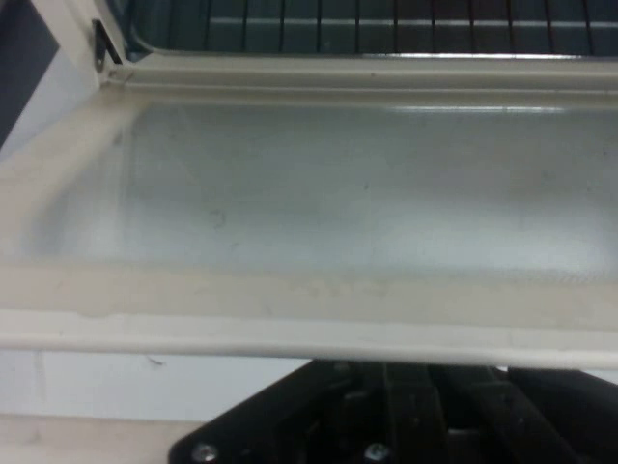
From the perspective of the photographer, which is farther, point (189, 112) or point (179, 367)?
point (189, 112)

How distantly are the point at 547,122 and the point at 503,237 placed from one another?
0.291ft

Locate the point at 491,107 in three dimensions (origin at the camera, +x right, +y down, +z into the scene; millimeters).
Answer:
(118, -81, 383)

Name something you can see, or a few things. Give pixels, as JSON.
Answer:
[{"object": "handle bar", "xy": [291, 330]}, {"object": "door glass", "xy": [338, 193]}]

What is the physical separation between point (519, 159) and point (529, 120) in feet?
0.10

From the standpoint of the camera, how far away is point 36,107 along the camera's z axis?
0.41 m

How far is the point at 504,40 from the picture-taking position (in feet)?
1.27

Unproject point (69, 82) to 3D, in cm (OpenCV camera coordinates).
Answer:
(-16.9, -10.5, 41.5)

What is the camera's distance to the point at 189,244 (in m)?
0.37

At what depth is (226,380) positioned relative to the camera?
0.33 metres

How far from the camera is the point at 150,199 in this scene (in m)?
0.38

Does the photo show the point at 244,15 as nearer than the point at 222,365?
No

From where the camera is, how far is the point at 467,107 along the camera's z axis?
1.256 ft

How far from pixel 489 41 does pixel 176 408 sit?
0.30 metres

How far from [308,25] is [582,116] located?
0.630 ft

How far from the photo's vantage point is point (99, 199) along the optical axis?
37.8 cm

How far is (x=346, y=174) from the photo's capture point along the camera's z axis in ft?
1.25
